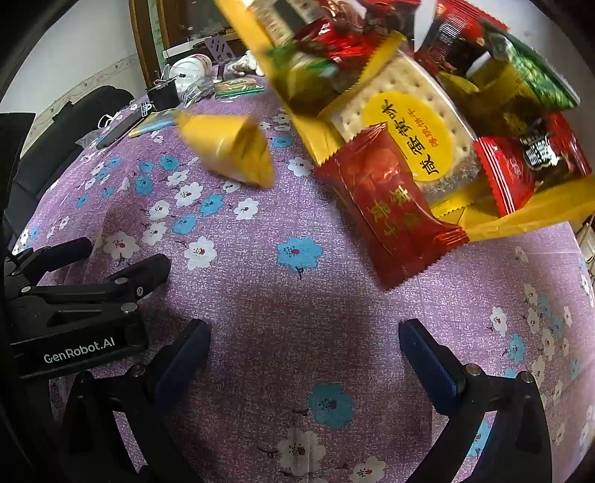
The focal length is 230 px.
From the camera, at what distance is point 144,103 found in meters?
0.274

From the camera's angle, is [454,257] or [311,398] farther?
[454,257]

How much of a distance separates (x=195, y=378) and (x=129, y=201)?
0.146 metres

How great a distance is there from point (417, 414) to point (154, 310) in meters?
0.159

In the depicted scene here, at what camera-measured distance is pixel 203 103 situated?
0.946 feet

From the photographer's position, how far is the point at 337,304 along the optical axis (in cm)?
12.0

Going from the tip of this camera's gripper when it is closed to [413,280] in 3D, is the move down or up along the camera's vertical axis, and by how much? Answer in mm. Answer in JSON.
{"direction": "up", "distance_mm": 22}

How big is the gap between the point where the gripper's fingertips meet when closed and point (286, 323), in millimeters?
18

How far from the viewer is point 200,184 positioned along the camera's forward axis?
17.4 centimetres

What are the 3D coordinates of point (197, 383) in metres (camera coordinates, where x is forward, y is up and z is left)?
(0.095, -0.065, 0.054)

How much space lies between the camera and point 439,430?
0.077m

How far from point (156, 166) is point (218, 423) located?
8.33 inches

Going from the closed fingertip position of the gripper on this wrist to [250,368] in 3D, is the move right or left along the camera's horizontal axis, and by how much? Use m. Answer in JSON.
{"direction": "left", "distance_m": 0.027}

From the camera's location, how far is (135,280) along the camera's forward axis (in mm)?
91

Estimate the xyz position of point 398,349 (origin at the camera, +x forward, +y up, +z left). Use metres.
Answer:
(0.105, -0.049, -0.050)

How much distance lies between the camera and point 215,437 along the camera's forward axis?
0.260 feet

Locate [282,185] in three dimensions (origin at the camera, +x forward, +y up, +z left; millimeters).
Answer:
(171, 54, 16)

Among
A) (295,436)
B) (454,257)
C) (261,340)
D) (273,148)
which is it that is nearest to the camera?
(295,436)

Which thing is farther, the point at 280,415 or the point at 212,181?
the point at 212,181

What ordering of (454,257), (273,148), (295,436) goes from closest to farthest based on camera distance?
1. (295,436)
2. (454,257)
3. (273,148)

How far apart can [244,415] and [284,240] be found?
104mm

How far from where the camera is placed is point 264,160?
0.161 metres

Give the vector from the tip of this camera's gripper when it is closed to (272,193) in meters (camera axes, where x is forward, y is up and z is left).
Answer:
(0.037, 0.083, 0.025)

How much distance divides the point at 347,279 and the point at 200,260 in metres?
0.091

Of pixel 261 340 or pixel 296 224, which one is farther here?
pixel 296 224

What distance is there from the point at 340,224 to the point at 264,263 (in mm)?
56

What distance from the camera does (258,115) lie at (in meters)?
0.246
